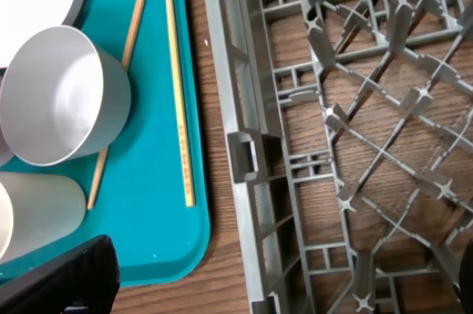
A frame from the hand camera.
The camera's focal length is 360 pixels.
(1) Dragging the small white cup at (x=16, y=209) to the right in the image: toward the centre or away from the centre?
Solution: Toward the centre.
(2) Would a small leftward step of the gripper, as seen by the wrist camera, shrink its side-to-side gap to the small white cup at (x=16, y=209)?
Solution: Yes.
